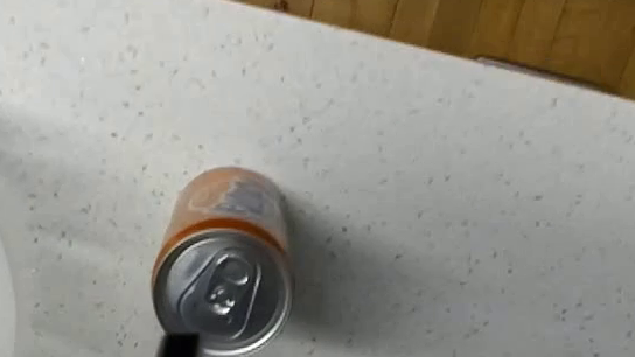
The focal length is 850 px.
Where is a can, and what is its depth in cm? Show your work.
Position in the image: (221, 273)
Edges: (155, 261), (288, 261)
Span in pixels = 288 - 155 = 133 px
Real span ≈ 5.0 cm
Distance = focal length · real span / span in pixels = 850 · 5.0 / 133 = 32.0 cm
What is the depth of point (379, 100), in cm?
40.6
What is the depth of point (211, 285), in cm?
32.2
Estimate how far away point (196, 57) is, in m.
0.398
